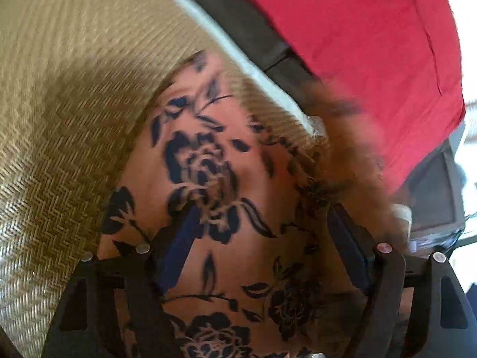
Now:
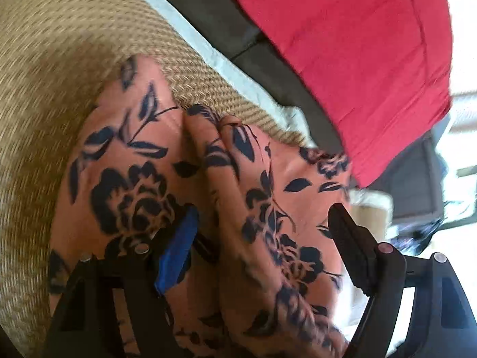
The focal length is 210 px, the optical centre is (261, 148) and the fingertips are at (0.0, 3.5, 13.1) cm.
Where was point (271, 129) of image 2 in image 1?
[300, 133]
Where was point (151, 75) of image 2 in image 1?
[217, 66]
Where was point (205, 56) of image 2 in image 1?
[244, 66]
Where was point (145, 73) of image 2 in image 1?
[212, 63]
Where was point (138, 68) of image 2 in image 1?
[208, 59]
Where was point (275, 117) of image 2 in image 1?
[303, 122]
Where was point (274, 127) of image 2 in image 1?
[302, 131]
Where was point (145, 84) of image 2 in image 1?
[212, 72]
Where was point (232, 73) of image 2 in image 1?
[266, 82]
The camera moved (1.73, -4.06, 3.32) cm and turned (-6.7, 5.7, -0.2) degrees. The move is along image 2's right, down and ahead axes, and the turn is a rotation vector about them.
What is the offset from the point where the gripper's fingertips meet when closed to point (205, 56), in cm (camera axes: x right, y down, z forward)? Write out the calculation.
In image 1: (244, 66)
Lens distortion: too large to triangulate
Estimated depth ≈ 24.8 cm
Right of the camera ≈ -7.3 cm
Down from the camera ≈ -12.0 cm
From the fingertips = (right, down, depth) − fingertips = (-7.3, -12.0, 24.8) − (0.0, 3.5, 13.1) = (-7.3, -15.5, 11.7) cm
Between the fingers? no
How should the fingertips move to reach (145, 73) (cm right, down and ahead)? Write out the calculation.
In image 1: (212, 63)
Lens distortion: too large to triangulate
Estimated depth ≈ 11.8 cm
Right of the camera ≈ -7.7 cm
Down from the camera ≈ -5.0 cm
From the fingertips = (right, down, depth) − fingertips = (-7.7, -5.0, 11.8) − (0.0, 3.5, 13.1) = (-7.7, -8.5, -1.3) cm
Between the fingers? no
